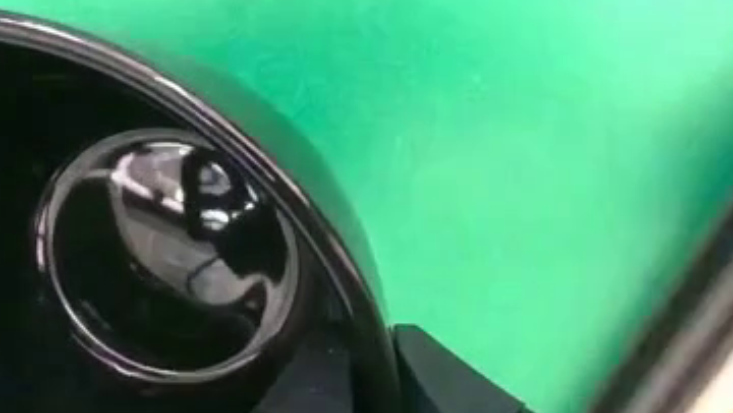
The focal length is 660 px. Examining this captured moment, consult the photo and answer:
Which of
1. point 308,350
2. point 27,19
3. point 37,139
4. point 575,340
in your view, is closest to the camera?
point 27,19

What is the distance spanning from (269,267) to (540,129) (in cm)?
9.9

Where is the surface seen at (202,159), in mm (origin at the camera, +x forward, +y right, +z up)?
(151, -38, 11)

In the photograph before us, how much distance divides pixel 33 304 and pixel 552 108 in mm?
154

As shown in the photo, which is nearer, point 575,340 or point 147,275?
point 147,275

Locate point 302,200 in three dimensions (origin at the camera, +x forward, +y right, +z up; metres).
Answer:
(0.077, -0.008, 0.001)

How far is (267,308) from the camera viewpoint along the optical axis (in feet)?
0.523

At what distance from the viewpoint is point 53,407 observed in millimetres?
142

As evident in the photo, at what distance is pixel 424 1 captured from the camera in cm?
19.7

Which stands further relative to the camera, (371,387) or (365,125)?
(365,125)

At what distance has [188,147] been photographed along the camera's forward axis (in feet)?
0.493

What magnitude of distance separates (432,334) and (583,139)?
83 mm

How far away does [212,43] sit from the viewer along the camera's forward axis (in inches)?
8.06

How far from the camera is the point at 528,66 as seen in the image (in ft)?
0.662

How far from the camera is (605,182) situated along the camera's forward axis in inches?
8.37

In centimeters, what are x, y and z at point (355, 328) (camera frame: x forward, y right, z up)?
(8.6, -0.2, -1.6)

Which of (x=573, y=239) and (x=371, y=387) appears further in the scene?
(x=573, y=239)

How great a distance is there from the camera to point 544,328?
0.232 meters

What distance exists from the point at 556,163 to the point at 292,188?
0.151 meters

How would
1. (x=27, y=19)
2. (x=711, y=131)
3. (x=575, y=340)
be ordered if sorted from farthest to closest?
(x=575, y=340) > (x=711, y=131) > (x=27, y=19)

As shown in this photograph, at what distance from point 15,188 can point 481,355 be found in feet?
0.534

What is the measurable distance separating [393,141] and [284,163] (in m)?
0.135

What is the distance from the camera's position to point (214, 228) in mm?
156
